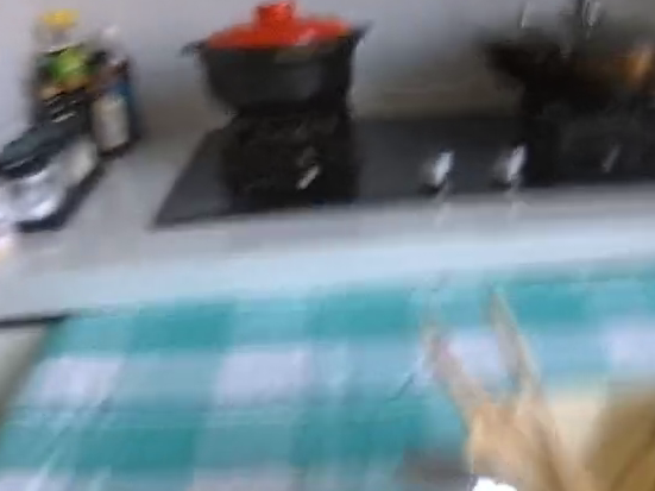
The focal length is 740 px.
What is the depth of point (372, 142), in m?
1.05
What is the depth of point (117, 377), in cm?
64.8
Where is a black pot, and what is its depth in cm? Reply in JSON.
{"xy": [316, 71], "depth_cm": 89.7}
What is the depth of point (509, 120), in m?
1.12
